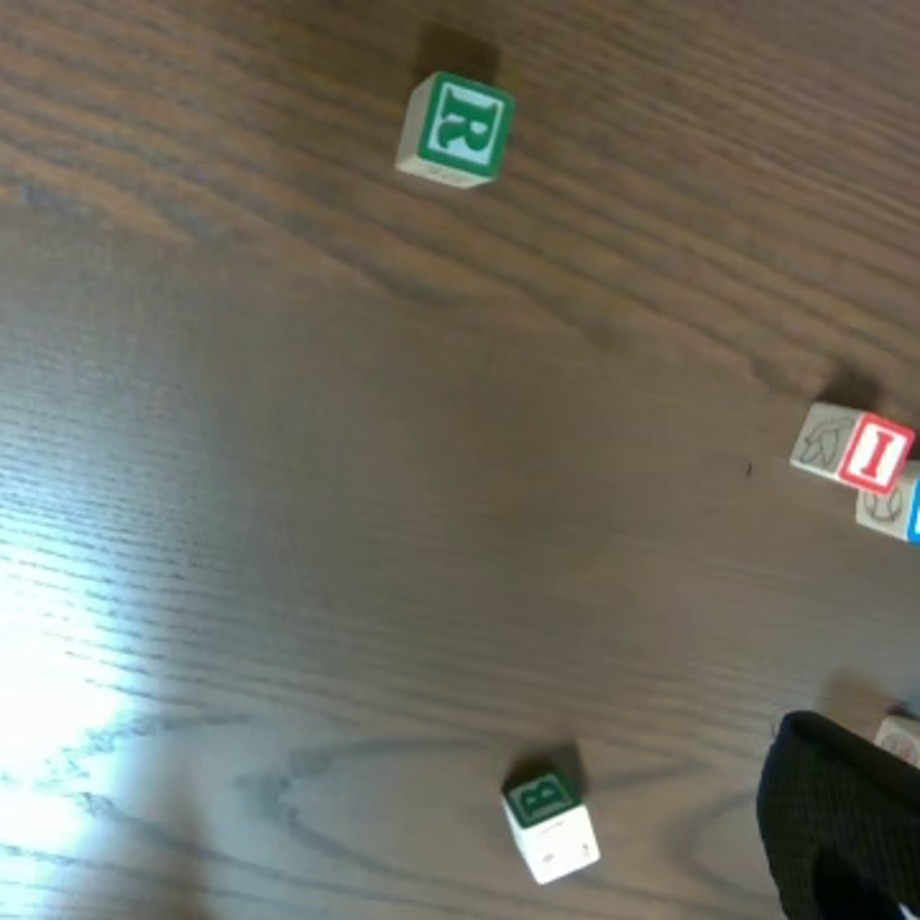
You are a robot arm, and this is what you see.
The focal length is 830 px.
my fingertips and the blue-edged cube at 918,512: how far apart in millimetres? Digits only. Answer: 355
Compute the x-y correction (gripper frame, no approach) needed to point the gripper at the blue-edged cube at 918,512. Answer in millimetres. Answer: right: 239, down: 105
